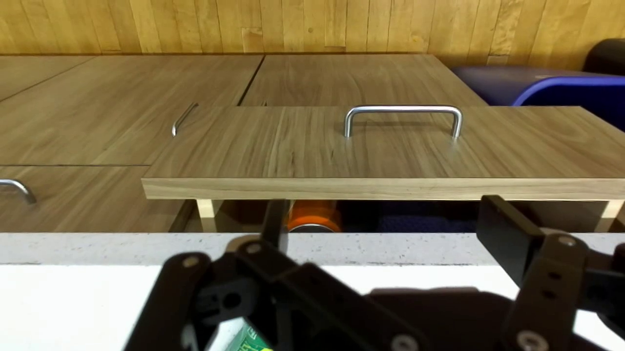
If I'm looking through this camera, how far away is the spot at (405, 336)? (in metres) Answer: 0.073 metres
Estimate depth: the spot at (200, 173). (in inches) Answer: 11.2 inches
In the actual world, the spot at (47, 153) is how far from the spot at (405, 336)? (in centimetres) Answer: 55.3 centimetres
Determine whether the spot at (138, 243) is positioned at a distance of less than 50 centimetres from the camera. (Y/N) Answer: Y
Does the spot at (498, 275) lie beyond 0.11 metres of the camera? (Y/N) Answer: Y
